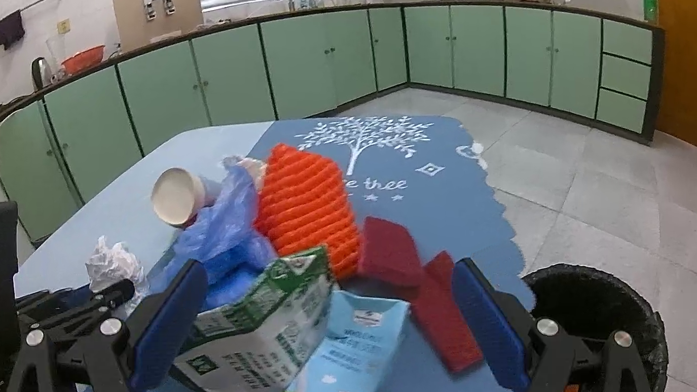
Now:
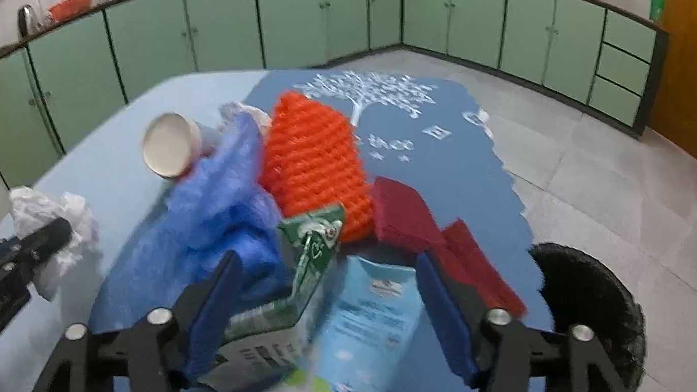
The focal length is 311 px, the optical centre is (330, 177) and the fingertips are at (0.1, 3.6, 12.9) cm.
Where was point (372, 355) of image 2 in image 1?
[353, 378]
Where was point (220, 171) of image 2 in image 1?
[219, 218]
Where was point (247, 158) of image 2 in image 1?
[242, 206]
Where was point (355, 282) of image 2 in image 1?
[341, 314]
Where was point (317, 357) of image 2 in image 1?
[305, 381]
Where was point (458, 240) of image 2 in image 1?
[440, 270]
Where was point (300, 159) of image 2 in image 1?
[291, 205]
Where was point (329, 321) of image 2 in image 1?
[318, 349]
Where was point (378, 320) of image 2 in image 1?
[360, 347]
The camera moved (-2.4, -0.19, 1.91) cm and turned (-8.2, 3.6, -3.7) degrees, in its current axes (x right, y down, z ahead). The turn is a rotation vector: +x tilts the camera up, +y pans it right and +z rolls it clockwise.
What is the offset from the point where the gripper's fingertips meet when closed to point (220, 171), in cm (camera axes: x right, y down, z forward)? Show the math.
Match in image 1: (219, 218)
Lens distortion: too large to triangulate
Depth by eye ≈ 16.3 cm
Right of the camera ≈ -6.0 cm
Down from the camera ≈ -0.3 cm
Offset = (right, down, depth) − fingertips = (-6.0, -0.3, 16.3) − (0.1, 3.6, 12.9) = (-6.1, -3.9, 3.4) cm
Between the fingers? no
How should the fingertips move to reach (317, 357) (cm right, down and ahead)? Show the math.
Match in image 1: (305, 381)
Lens distortion: too large to triangulate
Depth by eye ≈ 14.2 cm
Right of the camera ≈ -0.7 cm
Down from the camera ≈ 9.3 cm
Offset = (right, down, depth) − fingertips = (-0.7, 9.3, 14.2) − (0.1, 3.6, 12.9) = (-0.8, 5.7, 1.3) cm
Between the fingers? no
